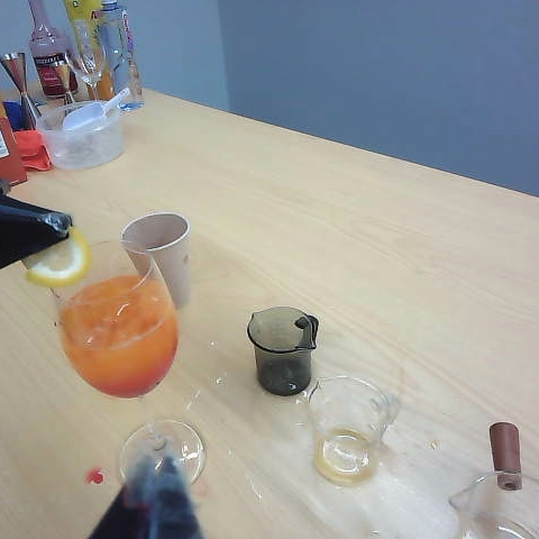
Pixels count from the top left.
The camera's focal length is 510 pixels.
Query: What is the lateral distance, with direction, from the gripper tips to the goblet near (x=118, y=326)? Write numbers in words.
Result: left by five centimetres
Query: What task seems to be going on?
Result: Garnishing a drink with a lemon slice
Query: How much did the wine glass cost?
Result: I can't tell the glass's price from the photo.
Query: You're trying to reach the lemon slice near (x=60, y=262). Move left or right?
Result: left
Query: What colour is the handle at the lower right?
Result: The handle is reddish-brown.
Query: What advance is still needed to bring the fingertips level with the lemon slice near (x=60, y=262)? Write numbers in words.
Result: twenty-two centimetres
